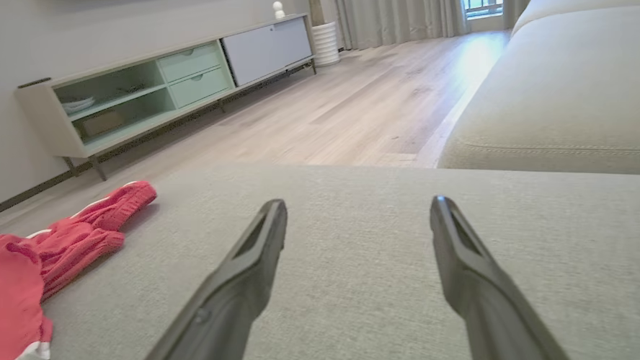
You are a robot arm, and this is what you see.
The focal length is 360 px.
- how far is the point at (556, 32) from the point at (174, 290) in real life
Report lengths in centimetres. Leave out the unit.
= 105.8
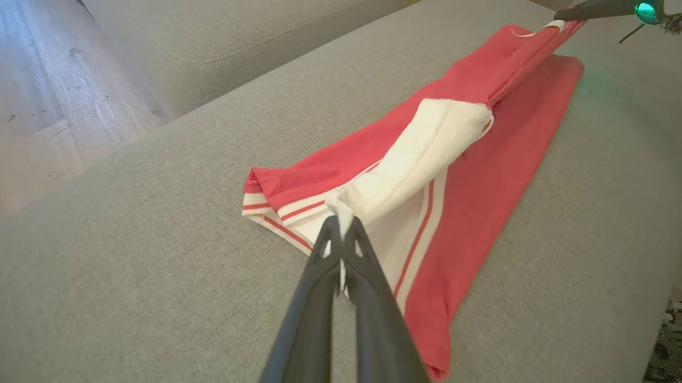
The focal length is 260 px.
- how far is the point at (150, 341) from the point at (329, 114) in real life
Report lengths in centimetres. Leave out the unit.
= 24.6
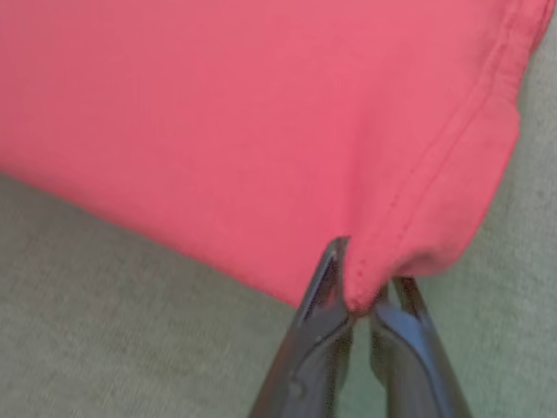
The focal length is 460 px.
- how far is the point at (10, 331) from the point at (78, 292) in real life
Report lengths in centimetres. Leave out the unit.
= 2.6
